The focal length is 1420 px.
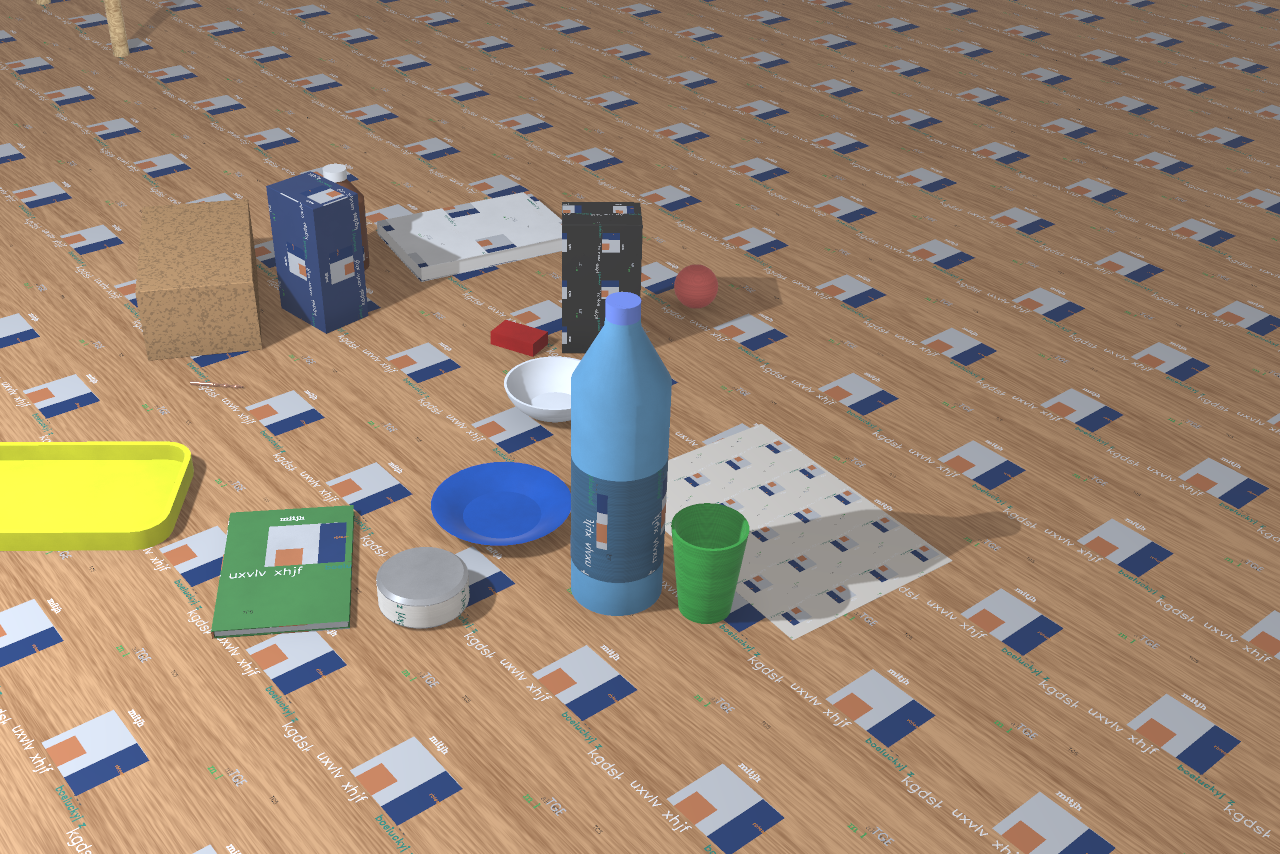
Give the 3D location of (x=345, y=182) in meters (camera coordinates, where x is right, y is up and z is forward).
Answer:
(-0.382, 0.317, 1.835)

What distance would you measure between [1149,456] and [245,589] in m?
0.976

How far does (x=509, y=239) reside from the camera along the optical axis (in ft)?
6.357

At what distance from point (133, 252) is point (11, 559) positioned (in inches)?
26.14

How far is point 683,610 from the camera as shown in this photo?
1.324 metres

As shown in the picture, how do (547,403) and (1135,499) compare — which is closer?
(1135,499)

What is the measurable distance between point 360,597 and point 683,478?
37.3 cm

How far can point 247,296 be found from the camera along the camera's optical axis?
1.671 m

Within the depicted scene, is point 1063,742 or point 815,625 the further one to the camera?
point 815,625

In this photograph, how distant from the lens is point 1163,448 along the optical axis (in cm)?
159.0

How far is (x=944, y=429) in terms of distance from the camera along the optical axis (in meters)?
1.610

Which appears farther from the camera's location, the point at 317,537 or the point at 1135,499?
the point at 1135,499

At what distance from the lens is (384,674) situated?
125.2 centimetres

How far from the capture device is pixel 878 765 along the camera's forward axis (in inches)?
46.40

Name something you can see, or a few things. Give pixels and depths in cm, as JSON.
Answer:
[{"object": "box", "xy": [597, 265], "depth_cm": 166.3}]

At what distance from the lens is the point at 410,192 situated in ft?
6.916

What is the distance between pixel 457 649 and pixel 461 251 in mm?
763

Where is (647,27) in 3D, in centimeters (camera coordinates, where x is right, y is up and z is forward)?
(1.5, 78.8, 279.2)
